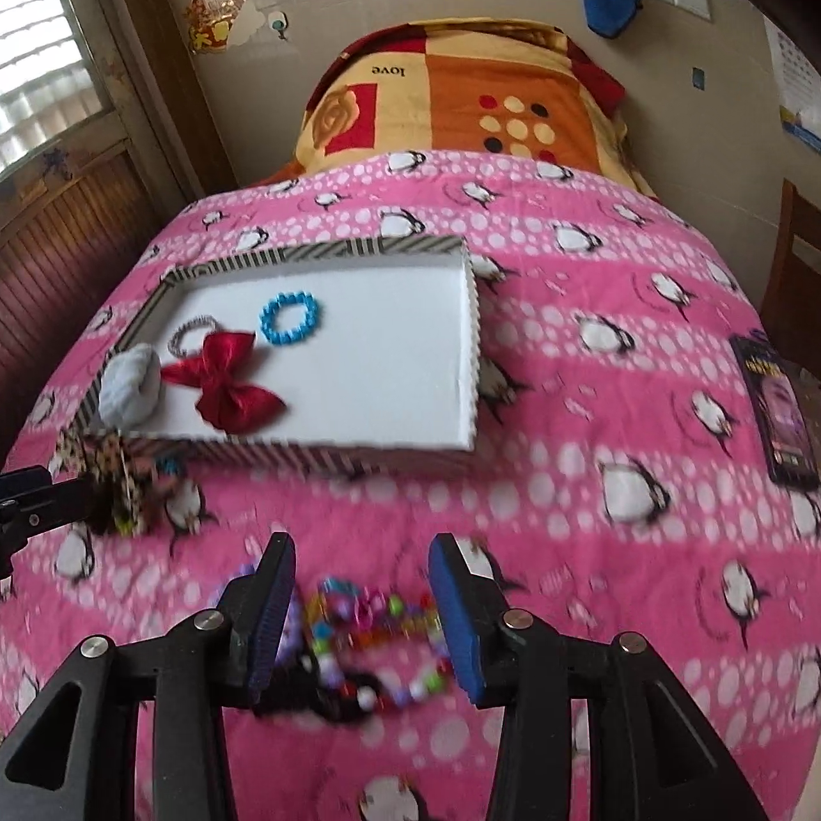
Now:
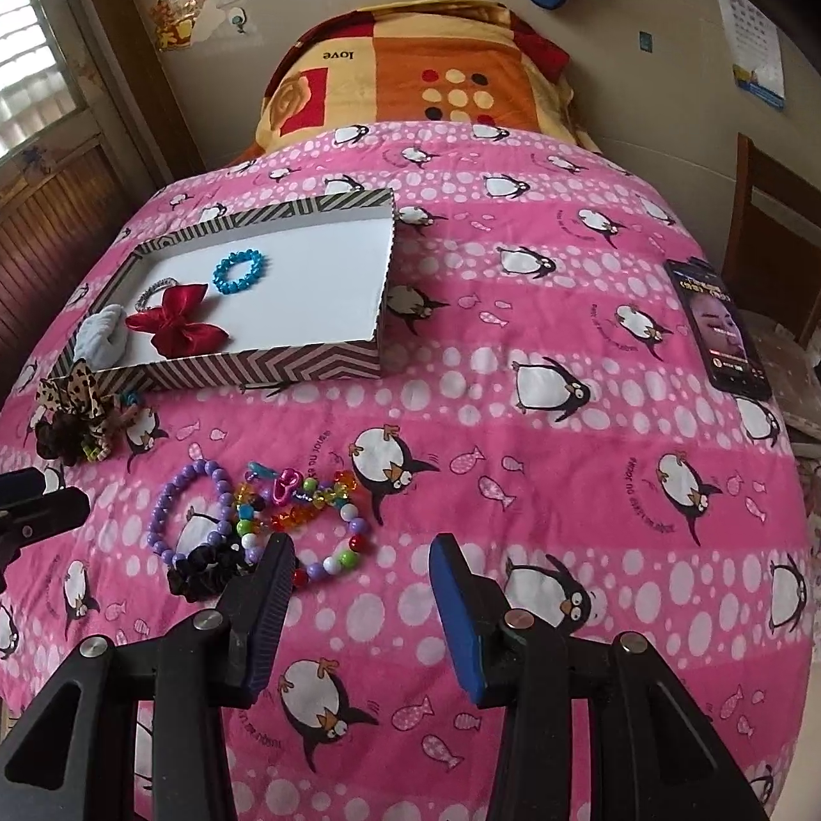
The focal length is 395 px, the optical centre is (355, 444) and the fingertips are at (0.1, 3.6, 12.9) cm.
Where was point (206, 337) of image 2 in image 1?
[258, 403]
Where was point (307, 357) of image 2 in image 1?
[389, 454]
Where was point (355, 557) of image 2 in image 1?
[441, 681]
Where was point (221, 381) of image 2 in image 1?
[280, 462]
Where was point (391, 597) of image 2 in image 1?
[476, 720]
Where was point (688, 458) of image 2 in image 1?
[748, 563]
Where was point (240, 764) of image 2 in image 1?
out of view
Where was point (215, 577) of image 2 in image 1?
[289, 697]
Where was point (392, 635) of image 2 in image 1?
[475, 754]
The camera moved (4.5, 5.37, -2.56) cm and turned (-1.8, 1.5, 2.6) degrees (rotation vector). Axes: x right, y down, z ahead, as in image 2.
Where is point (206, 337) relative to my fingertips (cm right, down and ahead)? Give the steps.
Same point in image 1: (258, 403)
Lens distortion: too large to triangulate
Depth by eye ~ 30.0 cm
Right of the camera ~ -12.2 cm
Down from the camera ~ -8.8 cm
From the fingertips = (right, down, depth) - fingertips = (-12.2, -8.8, 30.0) - (0.1, 3.6, 12.9) = (-12.3, -12.4, 17.1) cm
Between the fingers? no
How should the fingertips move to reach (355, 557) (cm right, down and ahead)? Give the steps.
Same point in image 1: (441, 681)
Lens distortion: too large to triangulate
Depth by eye ~ 20.0 cm
Right of the camera ~ 0.0 cm
Down from the camera ~ 5.9 cm
From the fingertips = (right, down, depth) - fingertips = (0.0, 5.9, 20.0) - (0.1, 3.6, 12.9) = (-0.1, 2.3, 7.1) cm
Between the fingers? no
